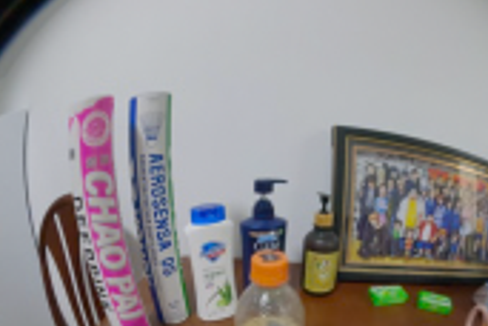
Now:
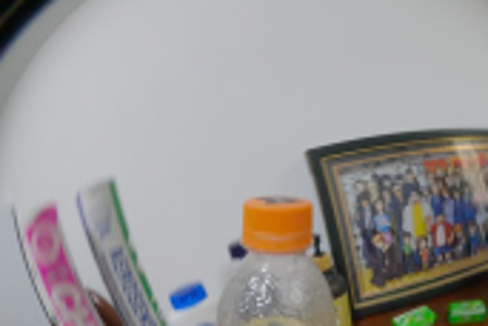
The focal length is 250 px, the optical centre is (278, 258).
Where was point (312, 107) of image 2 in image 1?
[349, 92]
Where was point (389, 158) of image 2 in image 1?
[401, 155]
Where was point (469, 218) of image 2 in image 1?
[454, 228]
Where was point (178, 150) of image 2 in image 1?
[218, 91]
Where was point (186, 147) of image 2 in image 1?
[227, 91]
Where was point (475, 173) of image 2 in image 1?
[470, 193]
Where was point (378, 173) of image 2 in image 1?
[388, 163]
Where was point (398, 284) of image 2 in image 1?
[380, 261]
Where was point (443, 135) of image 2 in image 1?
[453, 154]
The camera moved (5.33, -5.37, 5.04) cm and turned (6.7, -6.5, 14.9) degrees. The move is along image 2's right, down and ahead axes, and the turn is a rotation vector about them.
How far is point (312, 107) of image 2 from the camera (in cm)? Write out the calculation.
In image 1: (349, 92)
Lens distortion: too large to triangulate
Depth by eye ≈ 46.4 cm
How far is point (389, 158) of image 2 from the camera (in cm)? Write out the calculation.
In image 1: (401, 155)
Lens distortion: too large to triangulate
Depth by eye ≈ 43.8 cm
